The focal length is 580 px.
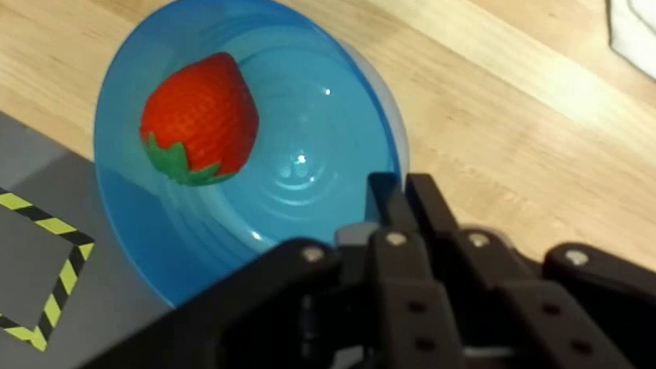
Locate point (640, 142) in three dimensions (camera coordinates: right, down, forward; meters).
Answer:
(0.175, -0.024, 0.335)

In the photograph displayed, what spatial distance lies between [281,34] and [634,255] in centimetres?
26.9

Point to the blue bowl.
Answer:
[309,125]

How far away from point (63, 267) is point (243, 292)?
1.776m

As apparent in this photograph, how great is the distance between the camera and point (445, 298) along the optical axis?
0.101m

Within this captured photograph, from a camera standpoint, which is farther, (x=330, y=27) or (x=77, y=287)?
(x=77, y=287)

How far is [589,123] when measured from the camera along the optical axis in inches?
13.12

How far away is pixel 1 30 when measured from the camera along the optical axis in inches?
13.70

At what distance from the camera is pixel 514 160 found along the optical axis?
0.347 m

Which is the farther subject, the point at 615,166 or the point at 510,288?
the point at 615,166

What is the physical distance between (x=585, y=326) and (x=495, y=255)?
0.031m

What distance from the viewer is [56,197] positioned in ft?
5.242

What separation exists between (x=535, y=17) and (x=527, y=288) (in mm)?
247

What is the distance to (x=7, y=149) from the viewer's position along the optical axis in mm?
1558

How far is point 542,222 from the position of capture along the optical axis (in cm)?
36.1

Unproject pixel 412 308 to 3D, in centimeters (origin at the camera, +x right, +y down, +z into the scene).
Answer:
(1.4, 2.0, 9.7)

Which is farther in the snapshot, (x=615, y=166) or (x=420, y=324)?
(x=615, y=166)

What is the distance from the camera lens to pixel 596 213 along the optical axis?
1.165 feet
